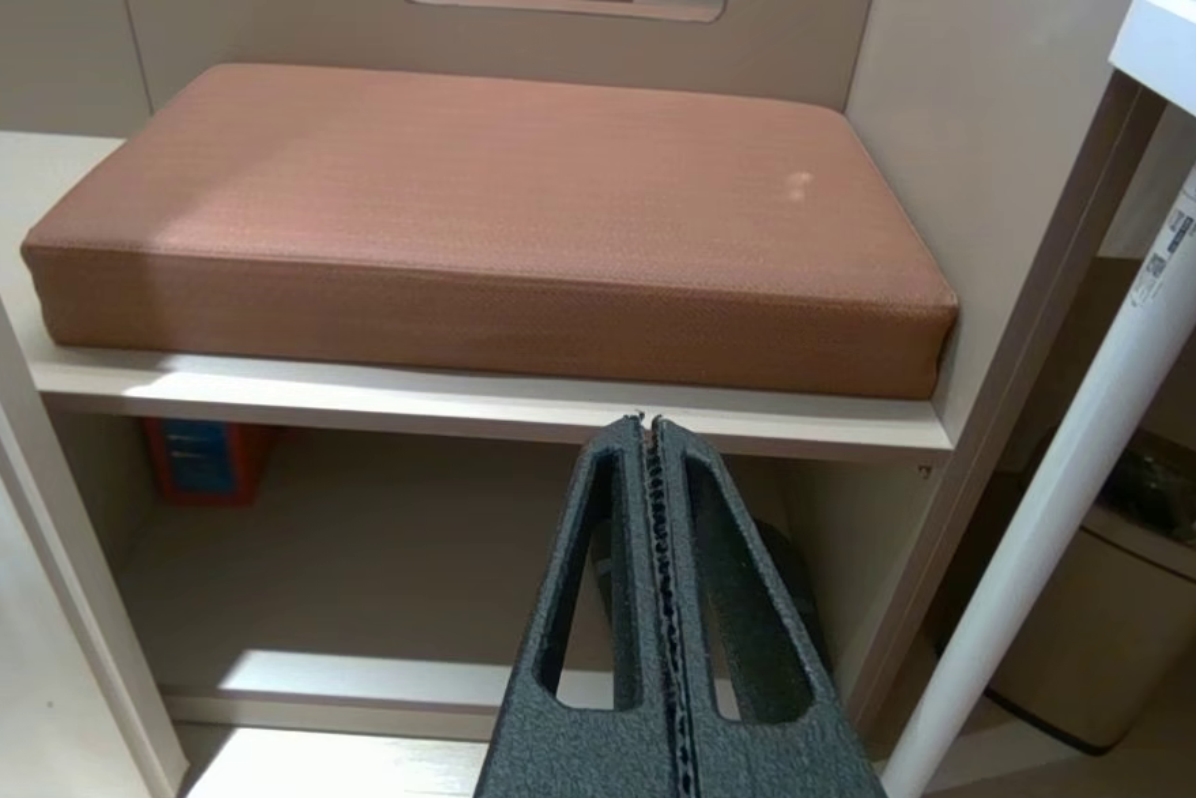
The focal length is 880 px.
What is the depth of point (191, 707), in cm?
89.7
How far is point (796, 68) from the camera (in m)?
0.952
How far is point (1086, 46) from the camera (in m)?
0.503
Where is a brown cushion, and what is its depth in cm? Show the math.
Position in the image: (342, 213)
Edge pixels: (65, 197), (927, 252)
Size in pixels = sqrt((927 - 65)^2 + (252 - 197)^2) = 864 px
True size: about 67.2 cm
Depth = focal length * true size / size in pixels = 880 * 67.2 / 864 = 68.4 cm
